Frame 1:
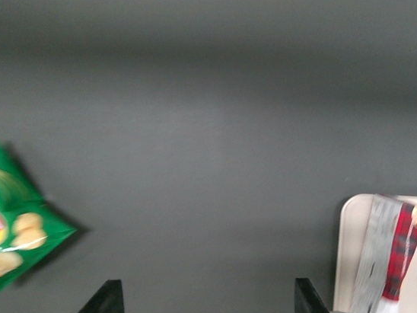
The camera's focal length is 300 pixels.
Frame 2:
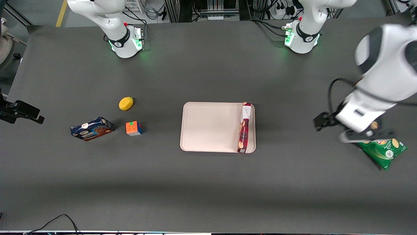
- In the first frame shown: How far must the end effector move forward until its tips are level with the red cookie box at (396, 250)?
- 25.1 centimeters.
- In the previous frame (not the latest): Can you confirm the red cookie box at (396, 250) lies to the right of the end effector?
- Yes.
